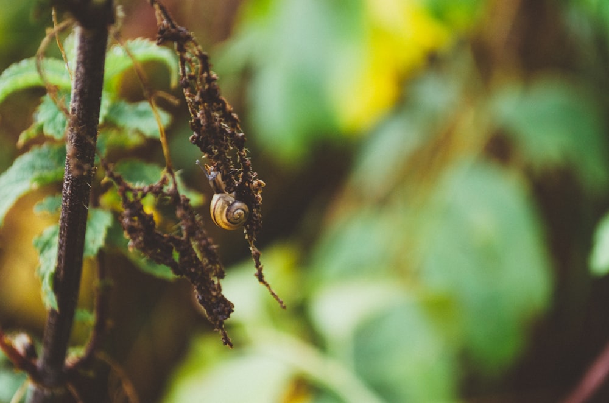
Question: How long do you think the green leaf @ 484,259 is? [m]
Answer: About 0.090 m, I think.

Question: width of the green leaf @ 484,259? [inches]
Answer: Close to 2.2 in.

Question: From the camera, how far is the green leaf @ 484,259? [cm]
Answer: The camera is 31.4 cm from the green leaf @ 484,259.

